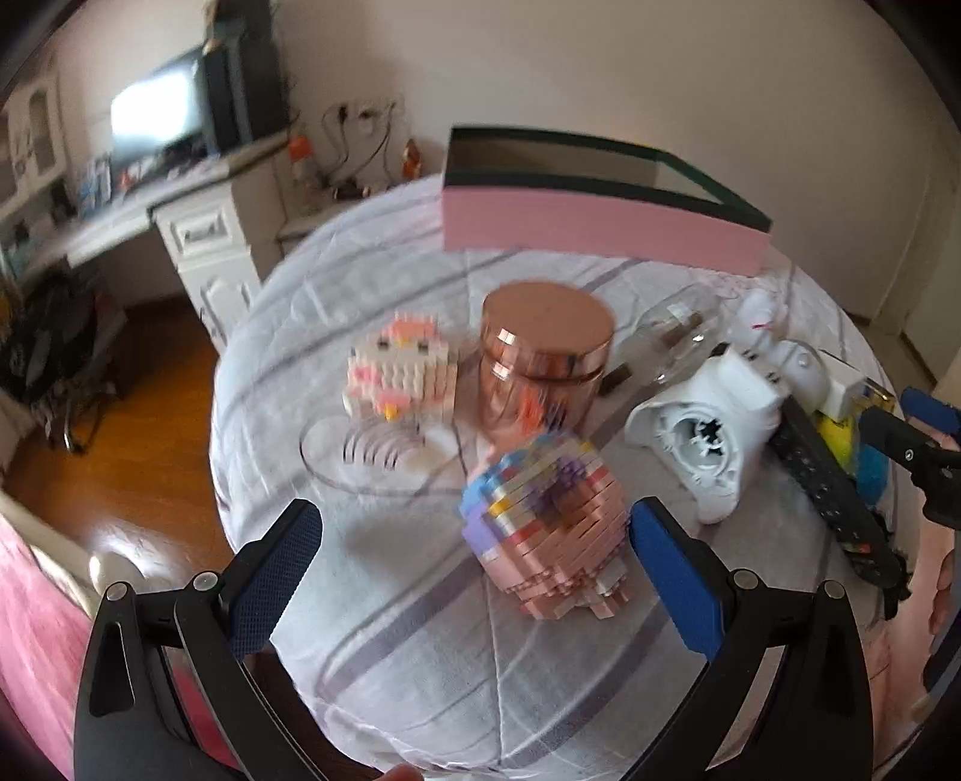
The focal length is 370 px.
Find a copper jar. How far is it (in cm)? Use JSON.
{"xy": [545, 334], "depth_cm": 10.9}
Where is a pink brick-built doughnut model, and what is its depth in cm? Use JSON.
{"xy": [545, 519], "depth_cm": 9.6}
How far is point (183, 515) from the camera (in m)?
0.796
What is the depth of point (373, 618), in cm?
9.6
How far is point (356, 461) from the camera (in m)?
0.132
